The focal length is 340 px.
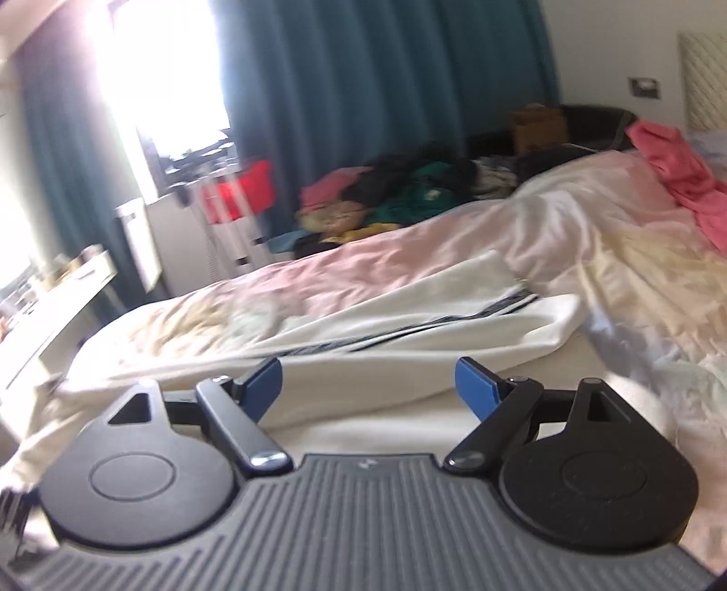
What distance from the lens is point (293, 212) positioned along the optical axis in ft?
5.617

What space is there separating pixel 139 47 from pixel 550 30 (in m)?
2.569

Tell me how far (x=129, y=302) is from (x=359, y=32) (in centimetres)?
211.7

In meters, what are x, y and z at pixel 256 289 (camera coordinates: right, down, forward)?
(-0.224, 0.008, 0.637)

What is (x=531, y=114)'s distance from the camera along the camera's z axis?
4.368 ft

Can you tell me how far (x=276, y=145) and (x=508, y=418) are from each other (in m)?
1.814

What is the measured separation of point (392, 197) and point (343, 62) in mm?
810

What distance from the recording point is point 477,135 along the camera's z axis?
5.490 ft

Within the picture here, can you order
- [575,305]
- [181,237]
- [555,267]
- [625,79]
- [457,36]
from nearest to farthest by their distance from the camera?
[575,305], [555,267], [625,79], [457,36], [181,237]

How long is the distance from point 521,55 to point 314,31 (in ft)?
3.787

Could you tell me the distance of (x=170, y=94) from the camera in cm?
160.4

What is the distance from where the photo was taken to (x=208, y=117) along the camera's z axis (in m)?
1.694

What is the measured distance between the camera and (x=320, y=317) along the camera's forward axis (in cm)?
52.8

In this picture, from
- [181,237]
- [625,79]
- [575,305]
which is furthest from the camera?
[181,237]

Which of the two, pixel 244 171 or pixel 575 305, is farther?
pixel 244 171

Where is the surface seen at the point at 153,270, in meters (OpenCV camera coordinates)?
(-0.984, -0.068, 1.307)

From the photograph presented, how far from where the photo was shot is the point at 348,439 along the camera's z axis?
311mm

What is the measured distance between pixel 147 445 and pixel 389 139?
180.7 cm

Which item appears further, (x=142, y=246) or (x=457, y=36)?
(x=457, y=36)

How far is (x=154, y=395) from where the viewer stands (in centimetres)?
7.2

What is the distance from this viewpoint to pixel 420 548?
0.123ft

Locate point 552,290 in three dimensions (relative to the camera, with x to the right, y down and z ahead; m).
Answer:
(0.256, 0.007, 0.432)

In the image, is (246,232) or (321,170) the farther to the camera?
(321,170)
